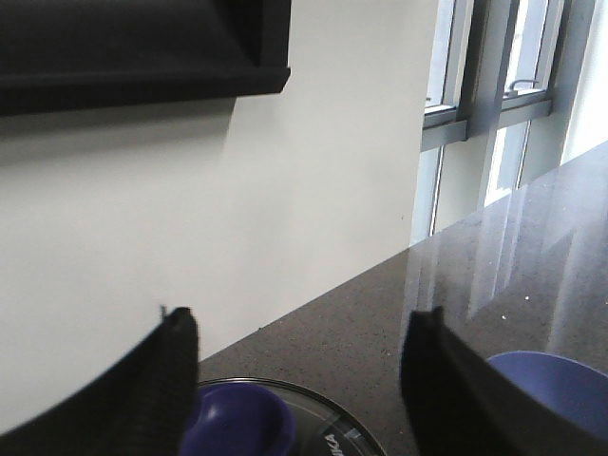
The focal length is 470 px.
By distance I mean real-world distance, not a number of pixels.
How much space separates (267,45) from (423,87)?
38.9 centimetres

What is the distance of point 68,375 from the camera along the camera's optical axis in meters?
0.075

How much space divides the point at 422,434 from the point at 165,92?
31.8 cm

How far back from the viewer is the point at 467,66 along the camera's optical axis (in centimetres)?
152.8

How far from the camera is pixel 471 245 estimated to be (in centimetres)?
84.6

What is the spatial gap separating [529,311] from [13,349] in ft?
2.004

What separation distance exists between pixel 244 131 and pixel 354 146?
0.638 feet

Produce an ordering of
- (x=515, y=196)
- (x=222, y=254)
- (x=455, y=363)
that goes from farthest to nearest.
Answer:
(x=515, y=196)
(x=222, y=254)
(x=455, y=363)

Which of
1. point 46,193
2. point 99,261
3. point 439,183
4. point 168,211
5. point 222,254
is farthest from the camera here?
point 439,183

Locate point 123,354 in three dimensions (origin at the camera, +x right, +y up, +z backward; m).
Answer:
(-0.033, -0.027, -0.086)

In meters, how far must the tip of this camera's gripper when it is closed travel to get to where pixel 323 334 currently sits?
0.488

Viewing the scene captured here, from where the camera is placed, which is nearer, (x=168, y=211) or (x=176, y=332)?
(x=176, y=332)

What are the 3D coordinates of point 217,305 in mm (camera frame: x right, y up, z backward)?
(-100, -110, -536)

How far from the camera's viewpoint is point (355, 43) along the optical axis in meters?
0.589

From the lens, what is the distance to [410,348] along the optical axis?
4.55 inches

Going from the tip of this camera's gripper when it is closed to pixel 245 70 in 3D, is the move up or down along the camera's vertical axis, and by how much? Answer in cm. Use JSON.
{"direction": "up", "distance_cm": 15.1}

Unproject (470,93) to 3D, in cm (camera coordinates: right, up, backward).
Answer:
(55.2, 38.4, -156.6)

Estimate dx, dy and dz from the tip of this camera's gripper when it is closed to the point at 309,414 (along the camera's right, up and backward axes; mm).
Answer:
(3, -85, -154)

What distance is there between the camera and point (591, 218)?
3.198ft

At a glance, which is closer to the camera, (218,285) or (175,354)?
(175,354)

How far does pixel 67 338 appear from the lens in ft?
1.371

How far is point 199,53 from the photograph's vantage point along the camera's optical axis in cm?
38.3

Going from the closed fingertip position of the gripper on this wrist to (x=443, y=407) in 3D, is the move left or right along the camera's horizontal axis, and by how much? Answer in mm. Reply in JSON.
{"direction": "right", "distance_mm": 29}

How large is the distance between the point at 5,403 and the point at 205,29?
1.220 ft

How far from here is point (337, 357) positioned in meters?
0.549

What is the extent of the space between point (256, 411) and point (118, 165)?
27.2 centimetres

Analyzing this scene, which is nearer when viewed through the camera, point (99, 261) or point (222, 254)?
point (99, 261)
